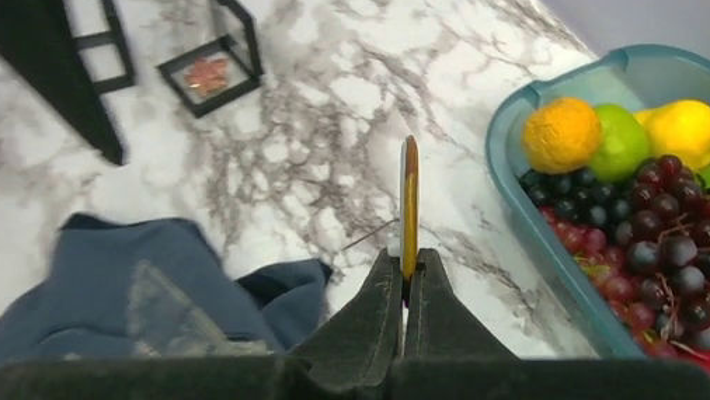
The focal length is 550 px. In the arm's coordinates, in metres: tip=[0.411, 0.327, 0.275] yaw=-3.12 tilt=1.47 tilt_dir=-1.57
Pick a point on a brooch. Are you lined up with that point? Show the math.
Brooch: pixel (409, 192)
Where the gripper would land, going straight down: (412, 262)
Offset right in the image ≈ -0.003 m
Offset up in the image ≈ 0.007 m
Image right, in the arm's axes = (cos(yaw), sin(yaw)) = (cos(-3.12), sin(-3.12)) = (-1.000, -0.022)
Image up, in the arm's axes = (-sin(yaw), cos(yaw)) = (0.022, -1.000)
Move = offset right × image right + offset up × image up = -0.003 × (-1.000, -0.022) + 0.007 × (0.022, -1.000) = (0.003, -0.007) m
Goal = tip + move = (0.411, 0.327) + (0.003, -0.007) = (0.414, 0.320) m
Length of the move = √(0.003² + (-0.007)²) = 0.008 m
Lined up (within 0.02 m)? 0.008 < 0.02, so yes
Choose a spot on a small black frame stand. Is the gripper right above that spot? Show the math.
Small black frame stand: pixel (215, 61)
Where the gripper would land, going straight down: (412, 262)
Offset right in the image ≈ -0.160 m
Offset up in the image ≈ 0.319 m
Image right, in the arm's axes = (cos(yaw), sin(yaw)) = (cos(-3.12), sin(-3.12)) = (-1.000, -0.022)
Image up, in the arm's axes = (-sin(yaw), cos(yaw)) = (0.022, -1.000)
Move = offset right × image right + offset up × image up = -0.160 × (-1.000, -0.022) + 0.319 × (0.022, -1.000) = (0.167, -0.315) m
Goal = tip + move = (0.411, 0.327) + (0.167, -0.315) = (0.578, 0.012) m
Length of the move = √(0.167² + (-0.315)²) = 0.357 m
Lined up (within 0.02 m)? 0.357 ≥ 0.02, so no
